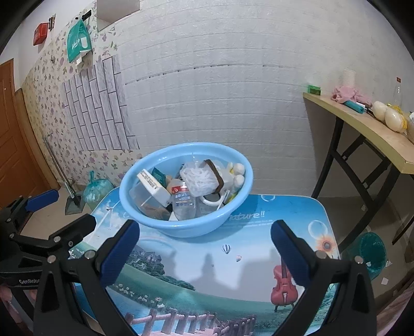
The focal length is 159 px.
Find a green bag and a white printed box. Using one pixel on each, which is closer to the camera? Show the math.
Green bag: pixel (95, 191), depth ≈ 96.9 cm
White printed box: pixel (153, 186), depth ≈ 24.0 cm
Comparison: 24.0 < 96.9
Closer: white printed box
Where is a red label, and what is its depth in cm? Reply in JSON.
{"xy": [179, 189], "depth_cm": 25.4}
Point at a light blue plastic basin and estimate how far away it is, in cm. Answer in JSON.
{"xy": [160, 227], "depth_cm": 19.6}
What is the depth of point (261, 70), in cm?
54.3
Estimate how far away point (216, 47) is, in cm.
51.4
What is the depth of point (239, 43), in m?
0.49
